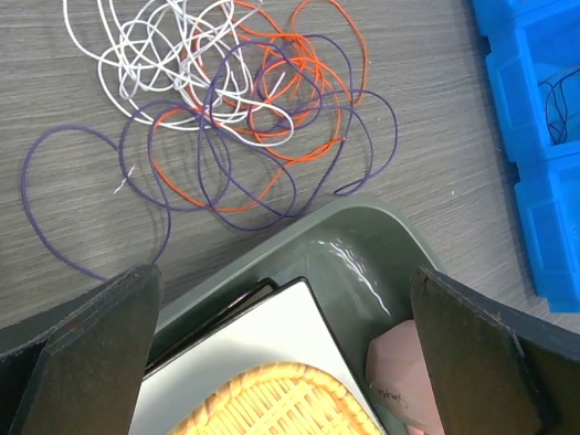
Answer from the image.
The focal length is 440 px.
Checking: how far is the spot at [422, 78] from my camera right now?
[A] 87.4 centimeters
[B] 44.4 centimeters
B

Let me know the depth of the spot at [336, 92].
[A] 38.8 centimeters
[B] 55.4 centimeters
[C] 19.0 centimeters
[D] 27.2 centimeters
A

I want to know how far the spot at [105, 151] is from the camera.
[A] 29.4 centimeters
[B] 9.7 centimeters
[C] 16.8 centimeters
A

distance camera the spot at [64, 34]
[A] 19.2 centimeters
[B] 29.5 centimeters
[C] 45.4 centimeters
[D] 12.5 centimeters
B

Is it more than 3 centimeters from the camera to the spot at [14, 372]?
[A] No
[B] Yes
B

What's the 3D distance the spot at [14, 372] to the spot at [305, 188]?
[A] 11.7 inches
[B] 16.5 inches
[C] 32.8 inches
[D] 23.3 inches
A

